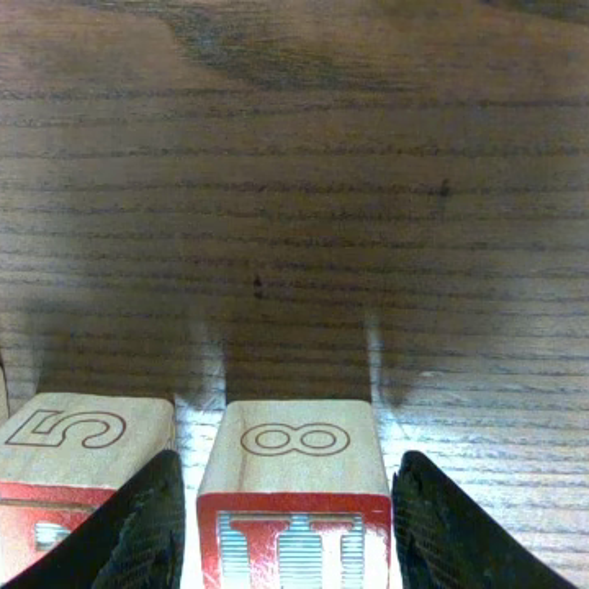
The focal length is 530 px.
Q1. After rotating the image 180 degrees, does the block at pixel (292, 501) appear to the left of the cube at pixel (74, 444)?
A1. yes

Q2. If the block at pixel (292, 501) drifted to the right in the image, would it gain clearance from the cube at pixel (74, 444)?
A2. yes

